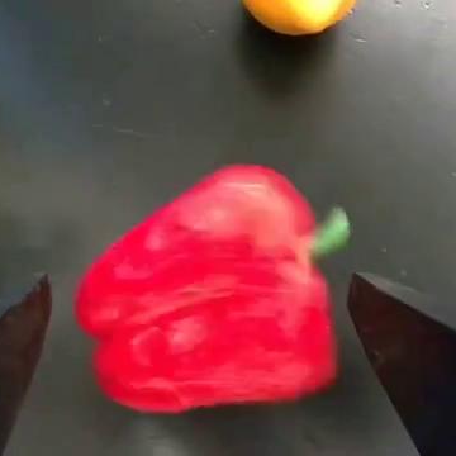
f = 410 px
Distance from the fingertips to the red bell pepper at (212,298): 0.2 cm.
